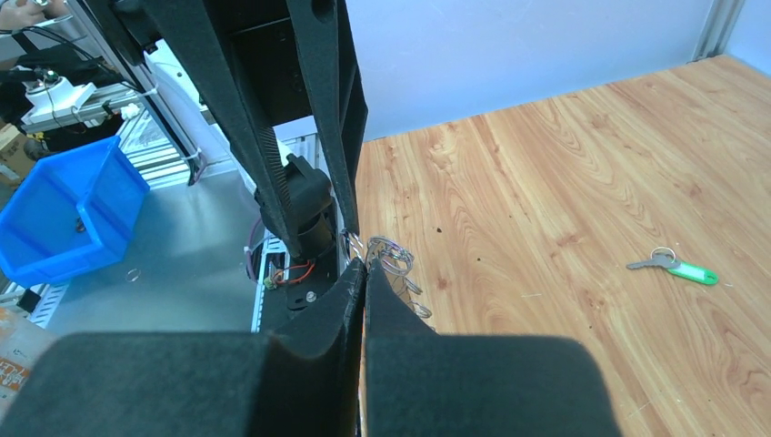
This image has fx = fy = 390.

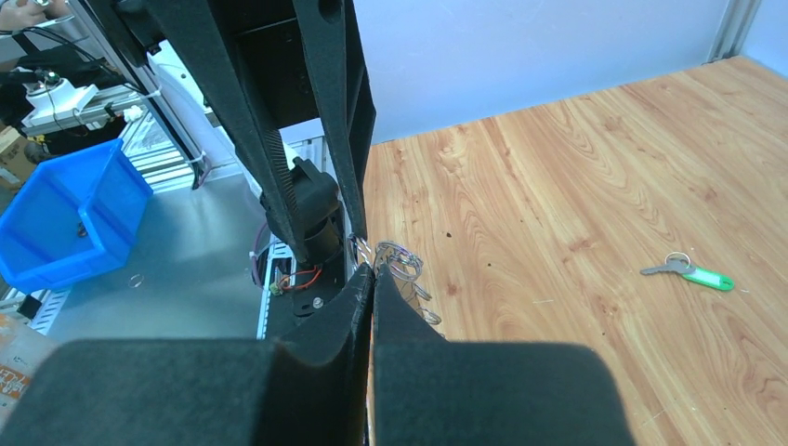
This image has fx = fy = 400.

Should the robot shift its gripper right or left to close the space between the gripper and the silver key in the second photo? right
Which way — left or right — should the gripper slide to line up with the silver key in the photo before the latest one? right
